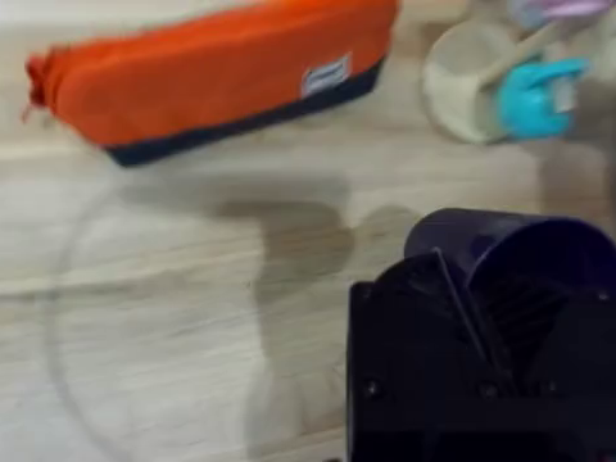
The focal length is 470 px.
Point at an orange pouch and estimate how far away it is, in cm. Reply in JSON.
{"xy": [176, 87], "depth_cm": 28.1}
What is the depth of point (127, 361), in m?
0.335
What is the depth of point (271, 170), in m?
0.365
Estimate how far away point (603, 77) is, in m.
0.439
